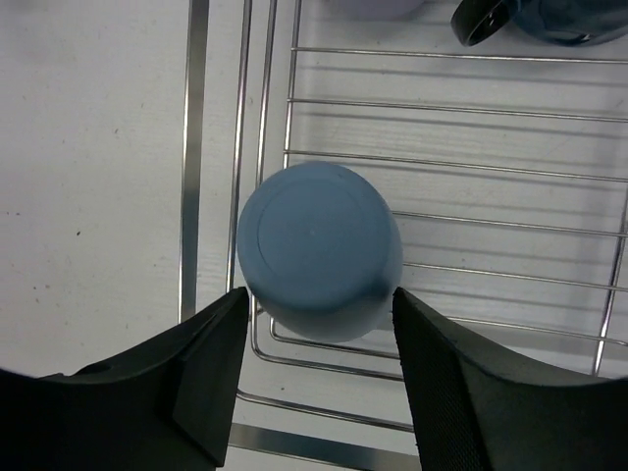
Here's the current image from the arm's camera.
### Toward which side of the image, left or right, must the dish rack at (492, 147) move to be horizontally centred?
Left.

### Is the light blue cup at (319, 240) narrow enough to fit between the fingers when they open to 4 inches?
Yes.

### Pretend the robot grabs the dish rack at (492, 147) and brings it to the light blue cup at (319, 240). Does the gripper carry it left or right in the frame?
Left.

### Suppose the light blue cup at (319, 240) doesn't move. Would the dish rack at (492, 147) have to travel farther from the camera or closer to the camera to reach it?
Closer.

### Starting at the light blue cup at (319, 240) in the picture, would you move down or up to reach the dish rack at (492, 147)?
Up.

